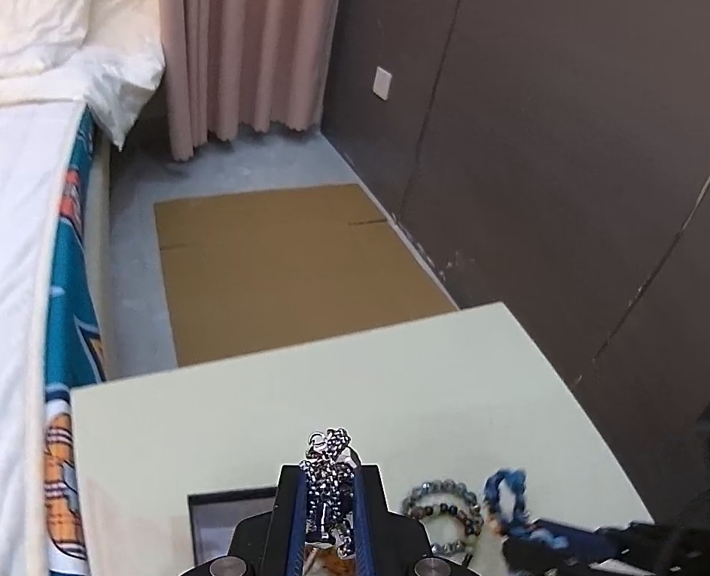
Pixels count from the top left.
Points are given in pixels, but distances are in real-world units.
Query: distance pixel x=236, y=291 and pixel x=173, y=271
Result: It comes to 17.8 centimetres.
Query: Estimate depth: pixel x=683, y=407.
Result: Looks like 60.8 centimetres.
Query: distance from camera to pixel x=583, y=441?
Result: Depth: 37.9 centimetres.
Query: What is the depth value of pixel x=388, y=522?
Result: Depth: 9.0 centimetres.
